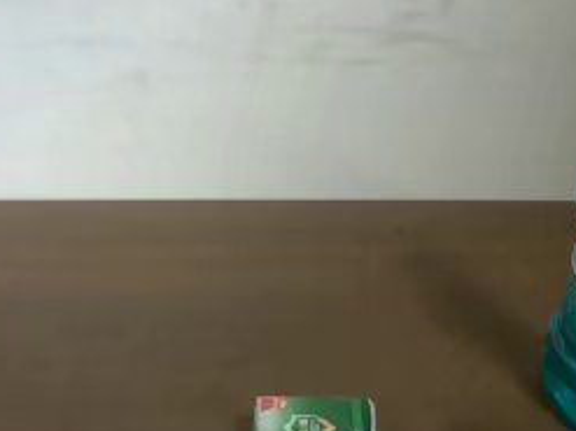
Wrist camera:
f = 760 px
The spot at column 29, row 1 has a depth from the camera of 0.568 metres.
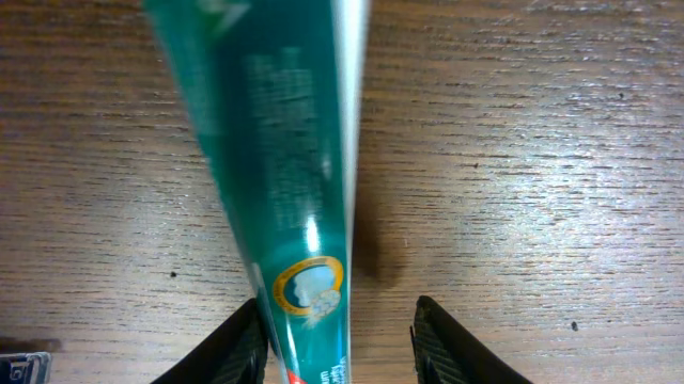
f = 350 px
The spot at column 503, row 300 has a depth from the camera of 0.109 metres.
